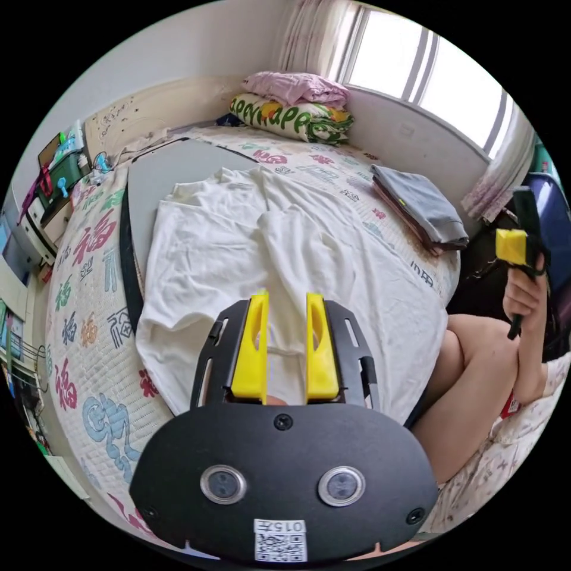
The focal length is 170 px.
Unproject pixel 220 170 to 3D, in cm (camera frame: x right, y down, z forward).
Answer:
(-23.9, -42.7, 46.5)

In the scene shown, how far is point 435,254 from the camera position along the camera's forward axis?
50.7cm

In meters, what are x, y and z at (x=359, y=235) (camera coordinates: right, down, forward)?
(0.189, -0.152, 0.410)

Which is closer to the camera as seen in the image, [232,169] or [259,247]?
[259,247]

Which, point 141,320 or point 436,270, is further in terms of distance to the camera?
point 436,270

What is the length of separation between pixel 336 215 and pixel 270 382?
1.438ft

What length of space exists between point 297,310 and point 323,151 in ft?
4.016

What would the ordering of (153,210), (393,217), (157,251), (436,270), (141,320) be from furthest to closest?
(393,217), (436,270), (153,210), (157,251), (141,320)

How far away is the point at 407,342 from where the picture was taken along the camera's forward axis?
0.298 meters

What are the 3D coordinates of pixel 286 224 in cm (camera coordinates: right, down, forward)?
(-0.6, -16.5, 38.8)

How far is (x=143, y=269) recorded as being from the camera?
286mm

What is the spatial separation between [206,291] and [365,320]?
1.009ft

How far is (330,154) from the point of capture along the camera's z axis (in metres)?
0.901

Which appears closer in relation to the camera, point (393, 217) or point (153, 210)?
point (153, 210)

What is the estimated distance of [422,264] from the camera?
460mm

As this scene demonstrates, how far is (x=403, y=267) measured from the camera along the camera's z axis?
1.300 feet

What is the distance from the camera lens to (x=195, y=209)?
14.26 inches

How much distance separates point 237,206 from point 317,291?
0.312 meters

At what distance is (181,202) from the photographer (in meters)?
0.378

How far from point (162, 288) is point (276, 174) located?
1.564 feet

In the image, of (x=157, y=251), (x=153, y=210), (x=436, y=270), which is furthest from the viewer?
(x=436, y=270)

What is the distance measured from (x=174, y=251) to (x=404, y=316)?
0.531m

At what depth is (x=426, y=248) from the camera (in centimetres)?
51.3
